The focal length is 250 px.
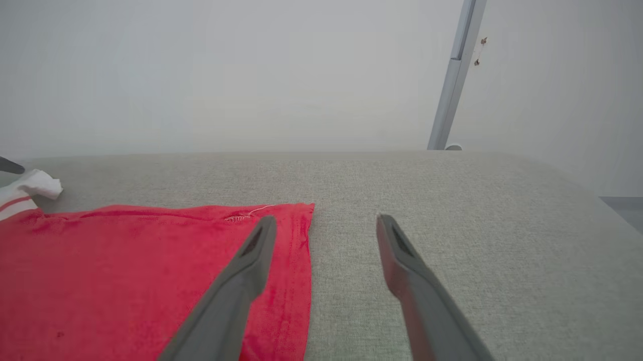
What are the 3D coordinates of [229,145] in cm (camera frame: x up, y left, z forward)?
(7.3, 20.2, 54.6)

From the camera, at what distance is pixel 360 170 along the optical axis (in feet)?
1.021

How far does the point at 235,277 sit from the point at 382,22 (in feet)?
1.605

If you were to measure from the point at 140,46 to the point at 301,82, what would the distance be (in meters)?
0.293

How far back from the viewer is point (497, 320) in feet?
0.531

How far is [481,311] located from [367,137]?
17.02 inches

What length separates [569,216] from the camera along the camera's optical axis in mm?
246

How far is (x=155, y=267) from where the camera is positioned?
0.631ft

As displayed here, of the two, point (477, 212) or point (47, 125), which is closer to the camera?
point (477, 212)

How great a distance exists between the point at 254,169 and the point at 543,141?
0.717 meters

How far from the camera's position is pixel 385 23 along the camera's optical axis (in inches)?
17.04

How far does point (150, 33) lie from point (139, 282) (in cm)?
44.1

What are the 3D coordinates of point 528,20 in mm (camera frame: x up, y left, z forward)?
(307, -403, 461)

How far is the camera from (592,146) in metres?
0.621

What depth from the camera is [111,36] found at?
0.420 meters

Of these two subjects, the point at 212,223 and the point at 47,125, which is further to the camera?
the point at 47,125

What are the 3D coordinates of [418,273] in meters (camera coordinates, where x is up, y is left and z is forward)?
(-0.029, -0.030, 0.075)

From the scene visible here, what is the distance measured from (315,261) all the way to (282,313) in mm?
47

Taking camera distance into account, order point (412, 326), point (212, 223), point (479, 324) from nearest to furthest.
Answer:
point (412, 326) → point (479, 324) → point (212, 223)

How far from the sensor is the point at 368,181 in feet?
0.956

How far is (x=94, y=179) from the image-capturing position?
0.315 meters

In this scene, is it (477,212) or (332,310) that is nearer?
(332,310)

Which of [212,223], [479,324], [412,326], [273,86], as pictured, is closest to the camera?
[412,326]
